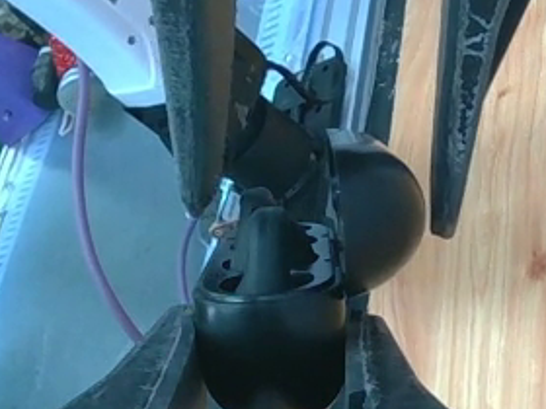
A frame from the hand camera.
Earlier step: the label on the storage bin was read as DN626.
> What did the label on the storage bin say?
It said DN626.
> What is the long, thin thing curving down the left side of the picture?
It is a purple cable or cord.
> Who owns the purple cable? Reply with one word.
Unknown
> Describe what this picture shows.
A close-up view shows black robotic parts and gripper fingers above a grey surface on the left and a light wood-grain surface on the right, with a purple cable at the left.
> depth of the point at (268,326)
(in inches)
The estimated depth of the point at (268,326) from the camera is 4.7 inches.
